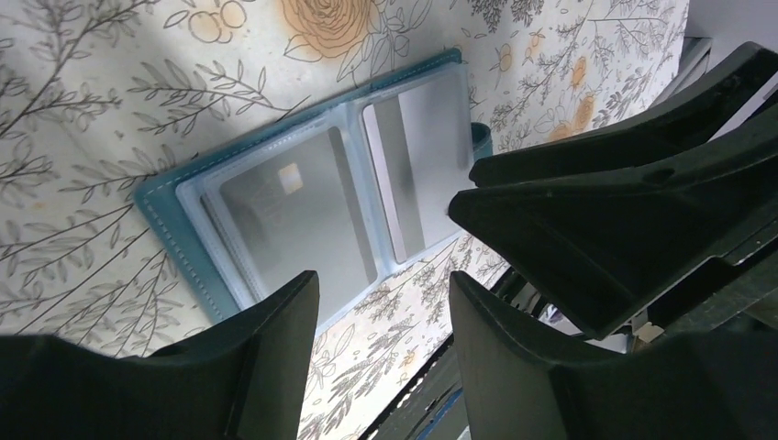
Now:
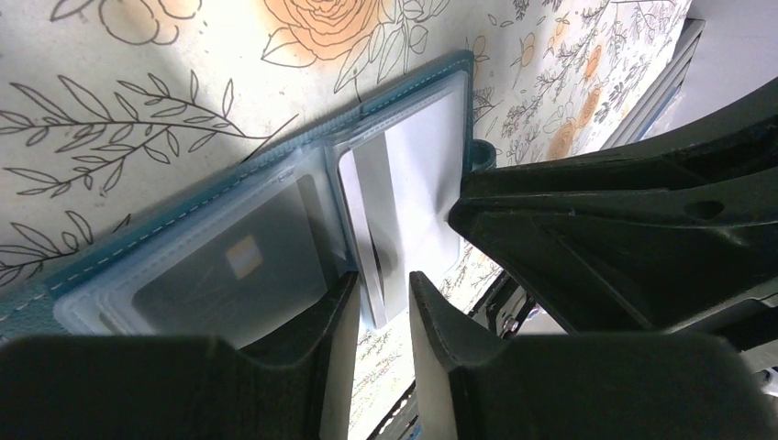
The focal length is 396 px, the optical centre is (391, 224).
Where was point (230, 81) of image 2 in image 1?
[263, 68]
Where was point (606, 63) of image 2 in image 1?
[595, 73]
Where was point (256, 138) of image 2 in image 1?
[281, 110]
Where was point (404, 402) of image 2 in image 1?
[420, 380]
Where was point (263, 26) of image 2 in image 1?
[285, 33]
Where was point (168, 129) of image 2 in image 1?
[224, 97]
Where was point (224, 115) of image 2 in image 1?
[259, 91]
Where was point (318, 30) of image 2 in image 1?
[323, 37]
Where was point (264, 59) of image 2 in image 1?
[286, 55]
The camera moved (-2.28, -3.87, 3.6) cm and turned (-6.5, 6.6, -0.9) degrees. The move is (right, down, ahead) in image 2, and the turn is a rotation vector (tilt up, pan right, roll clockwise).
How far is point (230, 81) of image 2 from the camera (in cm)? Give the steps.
Same point in image 1: (263, 68)
Lens distortion: small
With the camera's turn undone = (263, 68) rotated by (6.5, -6.6, 0.9) degrees = (205, 2)
Shift in y = 2 - 81 = -79 px
Pixels from centre = 2 - 224 = -222 px
Depth = (focal length * move down - pixels from centre * move ahead) / shift = (396 * (-3.87) - (-222) * 3.6) / (-79) = (-1532.52 - (-799.2)) / (-79) = -733.32 / (-79) = 9.3 cm
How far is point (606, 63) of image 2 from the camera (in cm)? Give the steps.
Same point in image 1: (595, 73)
Lens distortion: small
With the camera's turn undone = (595, 73) rotated by (6.5, -6.6, 0.9) degrees = (551, 31)
Shift in x = 551 - 606 = -55 px
Pixels from centre = 551 - 391 = 160 px
Depth = (focal length * move right - pixels from centre * move ahead) / shift = (396 * (-2.28) - 160 * 3.6) / (-55) = (-902.88 - 576) / (-55) = -1478.88 / (-55) = 26.9 cm
